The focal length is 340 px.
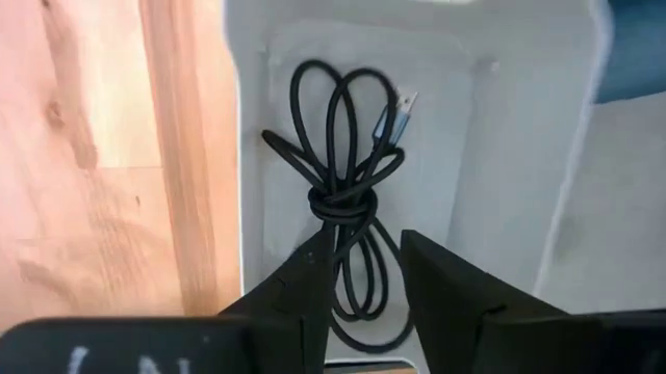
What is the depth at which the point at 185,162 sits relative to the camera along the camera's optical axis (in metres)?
0.20

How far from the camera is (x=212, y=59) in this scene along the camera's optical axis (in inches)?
7.35

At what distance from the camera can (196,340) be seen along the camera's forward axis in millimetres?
35

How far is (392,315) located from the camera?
218mm

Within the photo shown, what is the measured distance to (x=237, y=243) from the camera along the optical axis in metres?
0.22

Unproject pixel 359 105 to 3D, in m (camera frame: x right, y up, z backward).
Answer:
(0.014, 0.051, -0.204)

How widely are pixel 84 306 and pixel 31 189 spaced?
8.2cm

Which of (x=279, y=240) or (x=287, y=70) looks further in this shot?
(x=279, y=240)

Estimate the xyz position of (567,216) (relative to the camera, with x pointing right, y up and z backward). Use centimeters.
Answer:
(17.7, -2.0, -25.5)

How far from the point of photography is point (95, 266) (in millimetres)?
212

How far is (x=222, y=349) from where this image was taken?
0.116ft

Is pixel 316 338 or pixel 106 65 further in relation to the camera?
pixel 106 65

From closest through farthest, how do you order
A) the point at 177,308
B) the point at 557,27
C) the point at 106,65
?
the point at 557,27 → the point at 106,65 → the point at 177,308

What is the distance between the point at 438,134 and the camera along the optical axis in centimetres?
21.4

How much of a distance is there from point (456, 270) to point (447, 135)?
15.7 cm

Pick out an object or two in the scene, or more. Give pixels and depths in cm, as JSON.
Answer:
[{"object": "bin", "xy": [427, 166], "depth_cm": 21.8}]

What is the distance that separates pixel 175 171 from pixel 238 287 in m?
0.09

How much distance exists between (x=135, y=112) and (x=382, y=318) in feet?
0.63
